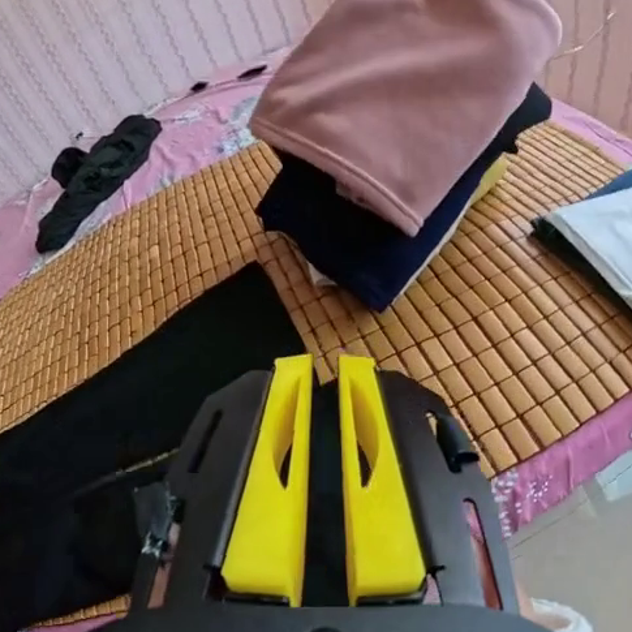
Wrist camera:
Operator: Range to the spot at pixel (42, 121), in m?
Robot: 1.367 m.
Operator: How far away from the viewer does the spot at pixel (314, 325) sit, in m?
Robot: 0.443 m.
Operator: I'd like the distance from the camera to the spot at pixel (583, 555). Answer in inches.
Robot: 21.7 in.
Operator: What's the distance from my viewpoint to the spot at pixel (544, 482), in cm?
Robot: 28.1 cm.
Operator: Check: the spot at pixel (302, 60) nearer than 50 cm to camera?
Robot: Yes.
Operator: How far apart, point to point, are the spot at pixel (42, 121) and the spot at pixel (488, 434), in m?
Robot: 2.127 m.
